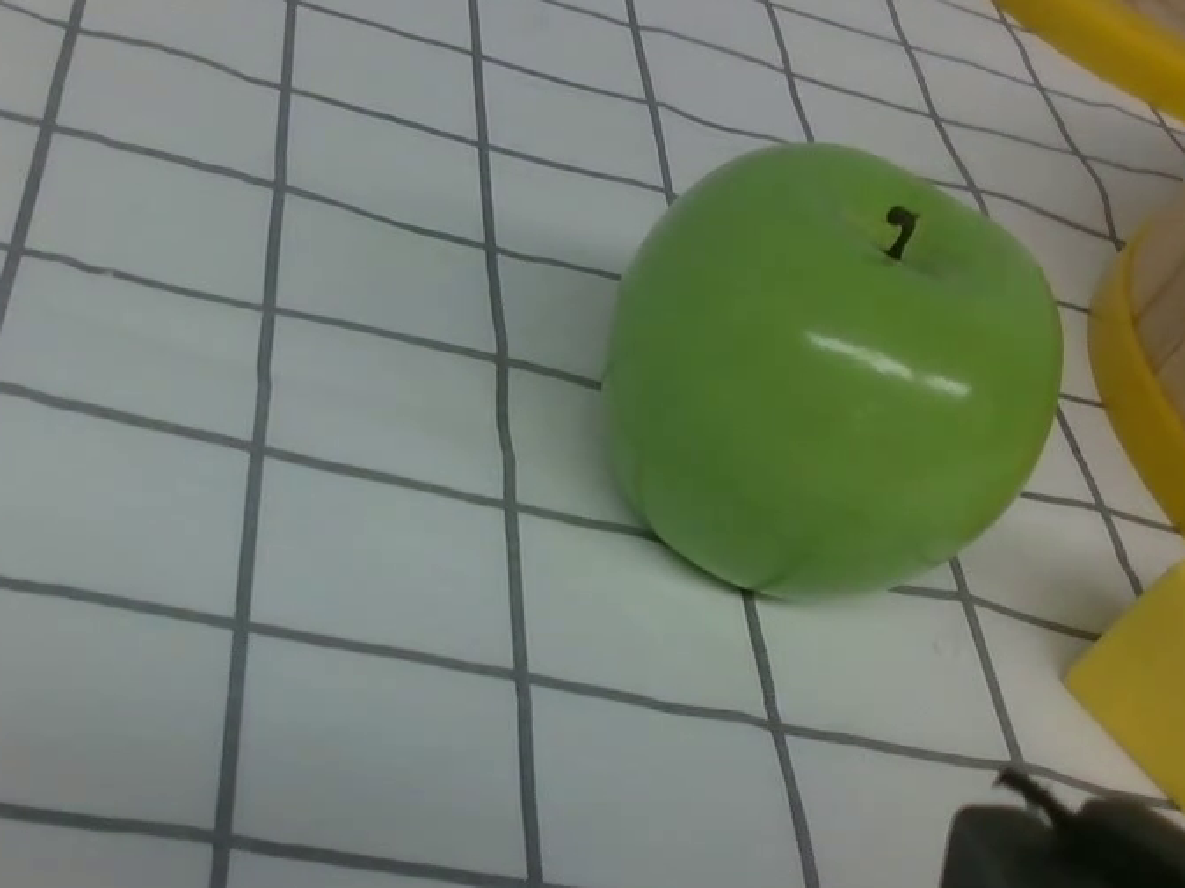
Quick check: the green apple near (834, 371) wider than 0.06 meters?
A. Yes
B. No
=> A
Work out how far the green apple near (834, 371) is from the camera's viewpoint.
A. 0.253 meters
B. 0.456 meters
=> A
